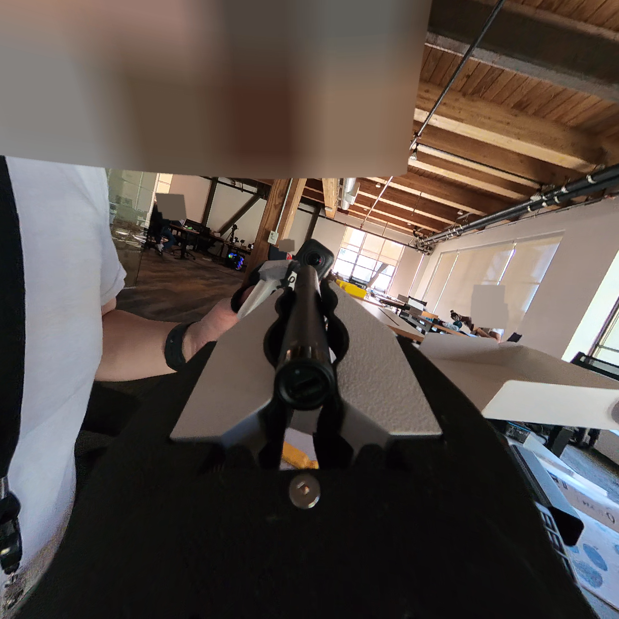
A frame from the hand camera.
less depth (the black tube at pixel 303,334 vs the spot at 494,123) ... The black tube at pixel 303,334
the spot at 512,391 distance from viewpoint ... 18 inches
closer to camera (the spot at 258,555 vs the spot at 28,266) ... The spot at 258,555
